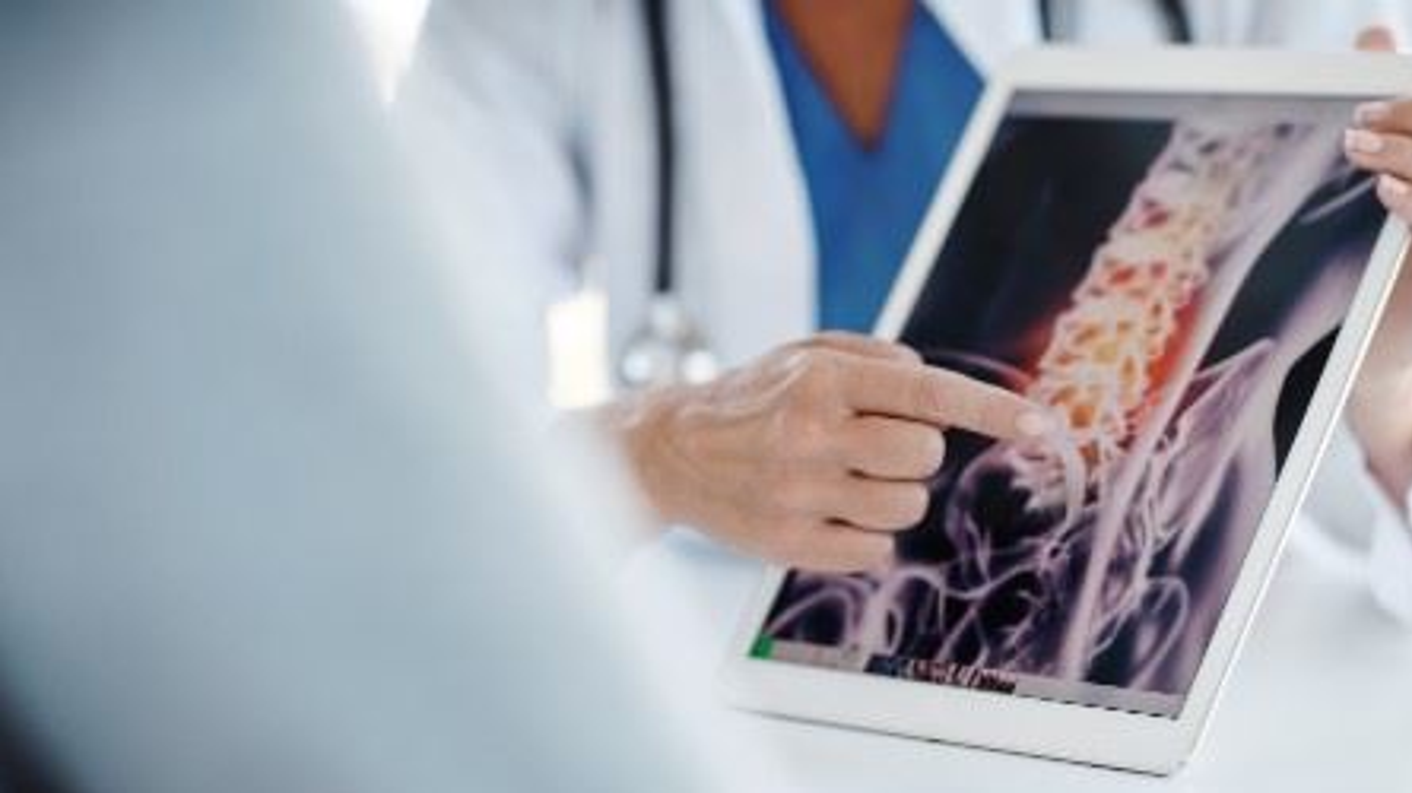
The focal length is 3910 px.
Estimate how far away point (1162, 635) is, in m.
1.35
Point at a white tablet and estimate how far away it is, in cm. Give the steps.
Location: (1153, 398)
Opposite edges: (943, 740), (1280, 55)
Apparent size = sqrt((1280 - 943)**2 + (740 - 55)**2) = 763 px
True size ~ 27.5 cm
Depth = focal length * true size / apparent size = 3910 * 27.5 / 763 = 140.9 cm
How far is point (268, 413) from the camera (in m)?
0.71
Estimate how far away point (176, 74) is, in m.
0.71
